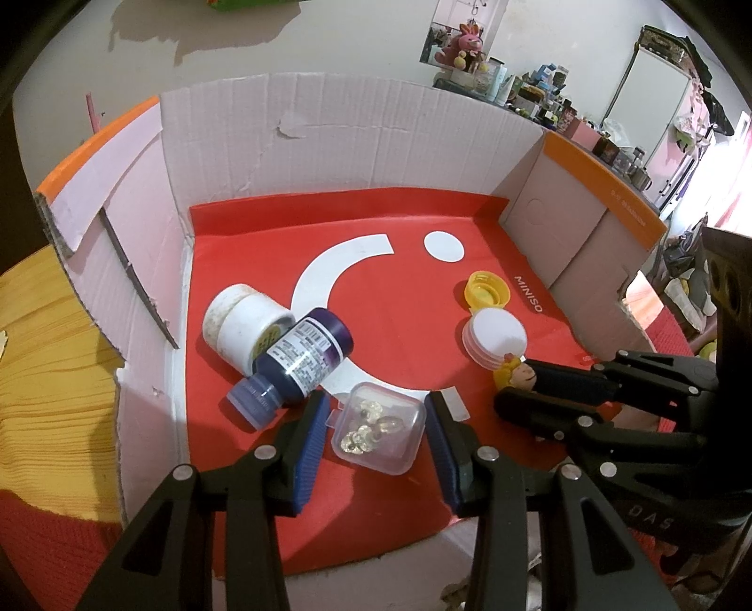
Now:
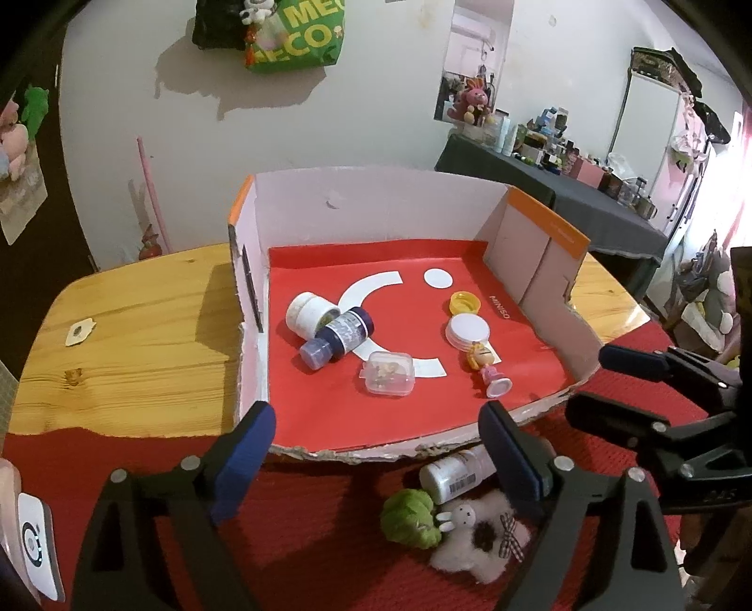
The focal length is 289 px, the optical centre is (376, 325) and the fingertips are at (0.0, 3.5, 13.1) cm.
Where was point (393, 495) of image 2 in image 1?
out of view
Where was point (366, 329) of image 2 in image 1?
[340, 348]
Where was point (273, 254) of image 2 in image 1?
[197, 215]
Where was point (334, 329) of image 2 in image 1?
[281, 360]
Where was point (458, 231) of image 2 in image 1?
[472, 182]
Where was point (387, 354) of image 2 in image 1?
[377, 388]
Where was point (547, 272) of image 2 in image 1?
[597, 255]
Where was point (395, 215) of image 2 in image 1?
[386, 152]
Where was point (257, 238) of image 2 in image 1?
[170, 193]
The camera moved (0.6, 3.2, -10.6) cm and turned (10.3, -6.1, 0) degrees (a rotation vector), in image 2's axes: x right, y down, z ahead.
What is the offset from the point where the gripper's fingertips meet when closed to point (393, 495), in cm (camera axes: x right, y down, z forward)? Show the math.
In image 1: out of view, so can't triangulate
Estimated depth ≈ 14.7 cm
Right of the camera ≈ 1.0 cm
Down from the camera ≈ 9.9 cm
Offset = (right, down, depth) - fingertips = (1.0, 9.9, 14.7) - (0.0, 3.5, 13.1) = (1.0, 6.4, 1.6) cm
Is that point where the fingertips would close? no
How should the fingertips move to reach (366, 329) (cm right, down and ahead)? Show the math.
In image 1: (340, 348)
Lens distortion: small
Corrected for the turn = (340, 348) rotated by (-10.3, 6.1, 0) degrees = (370, 401)
Disparity in y = 401 - 329 = 72 px
Pixels from centre = 401 - 325 = 76 px
Depth = (focal length × move down - pixels from centre × move ahead) / disparity = (289 × 3.2 - 76 × (-10.6)) / 72 = (924.8 - (-805.6)) / 72 = 1730.4 / 72 = 24.0 cm
Right of the camera = (x - centre x) × depth / focal length = (366 - 376) × 24.0 / 289 = -0.8 cm
Down from the camera = (y - centre y) × depth / focal length = (329 - 325) × 24.0 / 289 = 0.3 cm
Offset = (right, down, depth) - fingertips = (-0.8, 0.3, 24.0) - (0.0, 3.5, 13.1) = (-0.8, -3.2, 10.9) cm
Is that point where the fingertips would close? no
